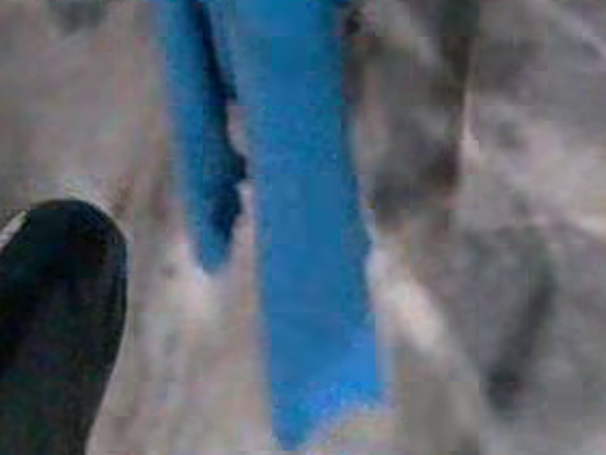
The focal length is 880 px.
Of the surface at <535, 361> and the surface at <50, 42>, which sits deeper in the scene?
The surface at <50, 42>

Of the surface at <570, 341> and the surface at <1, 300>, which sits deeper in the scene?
The surface at <570, 341>

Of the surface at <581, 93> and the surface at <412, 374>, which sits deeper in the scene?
The surface at <581, 93>

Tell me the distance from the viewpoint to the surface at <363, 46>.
0.918 metres

